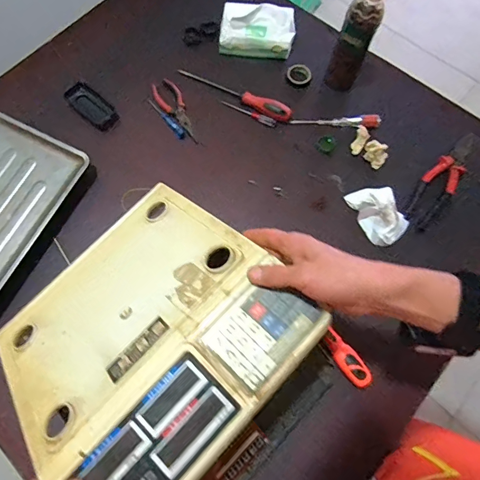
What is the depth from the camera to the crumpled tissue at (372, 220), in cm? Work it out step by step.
Opposite edges: (363, 188), (392, 244)
True span across the view ~ 10.6 cm
Apparent span = sqrt((392 - 363)**2 + (244 - 188)**2) = 63 px
Focal length ~ 410 px
Distance = focal length * true span / apparent span = 410 * 10.6 / 63 = 69.0 cm
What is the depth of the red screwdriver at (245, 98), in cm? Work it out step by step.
Opposite edges: (178, 69), (290, 120)
True span across the view ~ 23.7 cm
Apparent span = sqrt((290 - 178)**2 + (120 - 69)**2) = 123 px
Distance = focal length * true span / apparent span = 410 * 23.7 / 123 = 79.0 cm
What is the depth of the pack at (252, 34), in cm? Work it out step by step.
Opposite edges: (219, 30), (296, 30)
True span across the view ~ 15.3 cm
Apparent span = 296 - 219 = 77 px
Distance = focal length * true span / apparent span = 410 * 15.3 / 77 = 81.5 cm
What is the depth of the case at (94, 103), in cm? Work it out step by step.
Opposite edges: (69, 88), (113, 126)
True span across the view ~ 11.3 cm
Apparent span = sqrt((113 - 69)**2 + (126 - 88)**2) = 58 px
Distance = focal length * true span / apparent span = 410 * 11.3 / 58 = 79.9 cm
